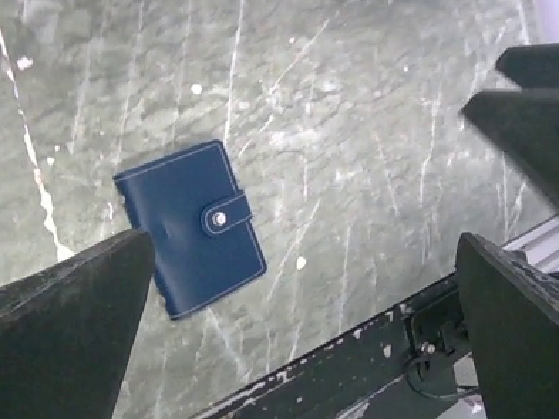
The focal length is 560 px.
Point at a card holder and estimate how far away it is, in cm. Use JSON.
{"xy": [185, 198], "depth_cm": 37.5}
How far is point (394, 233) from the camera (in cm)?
52.1
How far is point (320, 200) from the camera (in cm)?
46.8
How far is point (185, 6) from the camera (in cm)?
39.9
